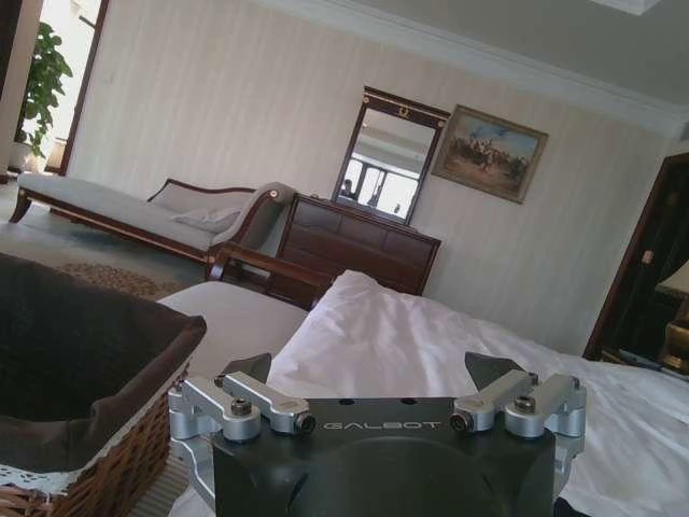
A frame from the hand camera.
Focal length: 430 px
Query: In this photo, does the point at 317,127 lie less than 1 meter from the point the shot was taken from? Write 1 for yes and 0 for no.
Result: 0
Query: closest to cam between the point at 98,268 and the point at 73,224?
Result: the point at 98,268
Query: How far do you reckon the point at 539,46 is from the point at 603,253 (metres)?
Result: 1.73 meters
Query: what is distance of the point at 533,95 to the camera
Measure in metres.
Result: 3.43 meters
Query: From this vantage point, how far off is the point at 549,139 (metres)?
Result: 3.46 meters
